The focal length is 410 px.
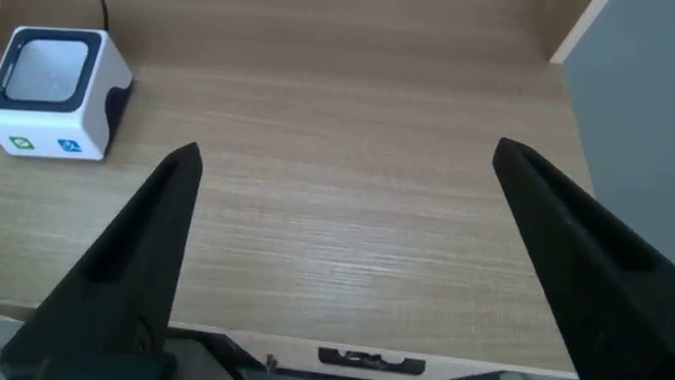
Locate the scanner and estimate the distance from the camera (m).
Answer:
(41, 90), 0.342 m

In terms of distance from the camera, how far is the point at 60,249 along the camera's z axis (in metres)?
0.331

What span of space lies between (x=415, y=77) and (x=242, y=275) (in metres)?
0.281

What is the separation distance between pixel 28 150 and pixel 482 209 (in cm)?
42.6

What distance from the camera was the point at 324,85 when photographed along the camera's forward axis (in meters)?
0.439

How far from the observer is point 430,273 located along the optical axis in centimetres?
35.0

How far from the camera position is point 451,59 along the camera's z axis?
47.1 centimetres

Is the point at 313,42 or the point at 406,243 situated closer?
the point at 406,243

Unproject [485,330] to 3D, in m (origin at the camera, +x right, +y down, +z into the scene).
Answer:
(0.116, 0.111, 0.333)

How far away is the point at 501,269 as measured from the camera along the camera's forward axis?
0.357 meters

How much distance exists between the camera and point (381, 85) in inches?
17.49

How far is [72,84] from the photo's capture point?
34.7 centimetres

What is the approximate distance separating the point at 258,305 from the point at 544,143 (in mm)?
322

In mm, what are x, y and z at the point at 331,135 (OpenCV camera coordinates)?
(-6, -55, 409)

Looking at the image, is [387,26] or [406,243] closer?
[406,243]

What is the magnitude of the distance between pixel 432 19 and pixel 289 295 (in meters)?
0.374

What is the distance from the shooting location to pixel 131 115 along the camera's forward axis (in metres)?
0.403
